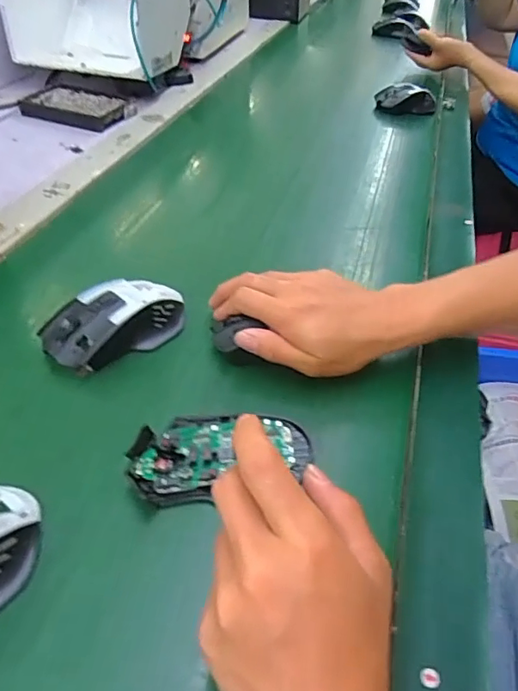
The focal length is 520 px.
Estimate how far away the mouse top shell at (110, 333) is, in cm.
43.1
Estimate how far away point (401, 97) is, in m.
0.89
